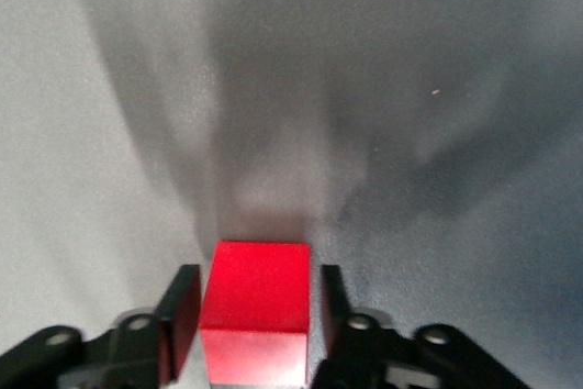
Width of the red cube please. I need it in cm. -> 3.3
